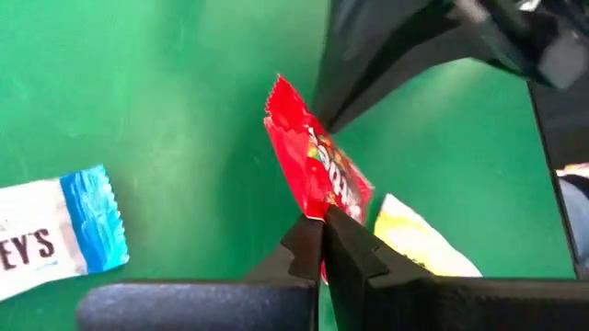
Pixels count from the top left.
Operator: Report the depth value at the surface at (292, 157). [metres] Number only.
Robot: 0.105
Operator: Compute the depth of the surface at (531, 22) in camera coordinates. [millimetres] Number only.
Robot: 128
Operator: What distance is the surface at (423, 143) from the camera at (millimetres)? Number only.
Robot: 194
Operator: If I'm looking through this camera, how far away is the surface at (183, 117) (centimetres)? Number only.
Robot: 12.0
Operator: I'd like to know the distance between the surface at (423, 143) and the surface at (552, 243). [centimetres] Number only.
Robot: 16.4
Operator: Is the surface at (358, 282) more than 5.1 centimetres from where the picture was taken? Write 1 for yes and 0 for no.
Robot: 1
